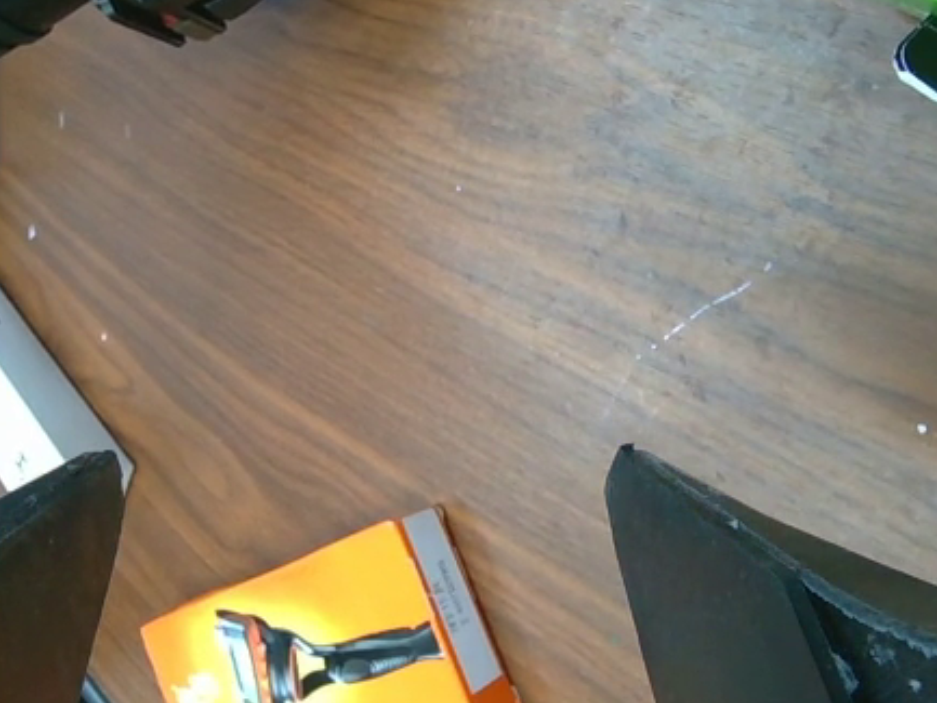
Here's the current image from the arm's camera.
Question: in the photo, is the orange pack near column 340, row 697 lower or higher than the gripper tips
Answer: lower

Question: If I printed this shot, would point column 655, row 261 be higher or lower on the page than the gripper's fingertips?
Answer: higher

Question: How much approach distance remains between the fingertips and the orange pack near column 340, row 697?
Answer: 0.024 meters

